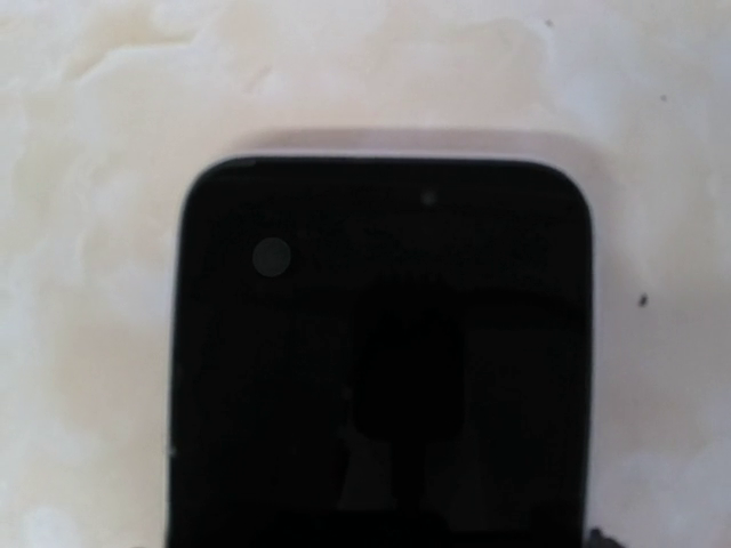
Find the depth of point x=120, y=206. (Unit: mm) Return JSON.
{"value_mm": 108}
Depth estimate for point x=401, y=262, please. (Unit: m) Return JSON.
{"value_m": 0.086}
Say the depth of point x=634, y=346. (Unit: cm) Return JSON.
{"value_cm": 10.0}
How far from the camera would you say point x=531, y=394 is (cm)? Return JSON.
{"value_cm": 8.8}
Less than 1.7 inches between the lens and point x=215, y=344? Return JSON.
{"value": false}
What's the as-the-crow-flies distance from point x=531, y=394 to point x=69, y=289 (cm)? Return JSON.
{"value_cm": 8.7}
